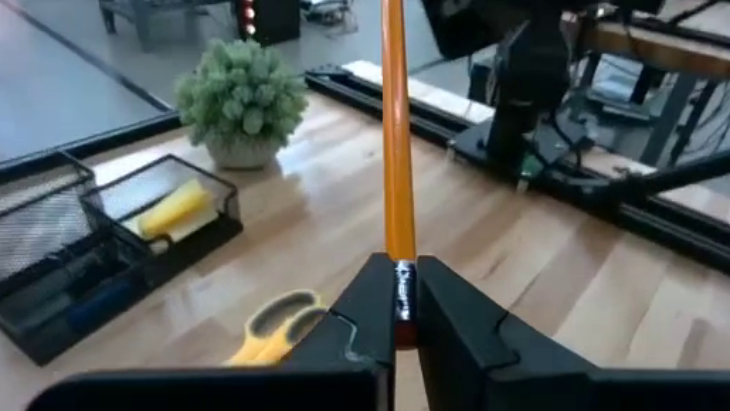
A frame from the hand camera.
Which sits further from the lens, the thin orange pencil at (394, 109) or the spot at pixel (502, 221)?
My answer is the spot at pixel (502, 221).
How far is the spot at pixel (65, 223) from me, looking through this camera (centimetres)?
37.6 cm, roughly.
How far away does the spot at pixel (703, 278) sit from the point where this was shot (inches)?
About 18.8 in from the camera.
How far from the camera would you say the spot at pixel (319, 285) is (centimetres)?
Estimated at 43.1 cm.
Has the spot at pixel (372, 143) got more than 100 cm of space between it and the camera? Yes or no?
No.
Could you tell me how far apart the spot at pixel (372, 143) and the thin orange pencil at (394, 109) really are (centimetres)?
approx 53.9 cm
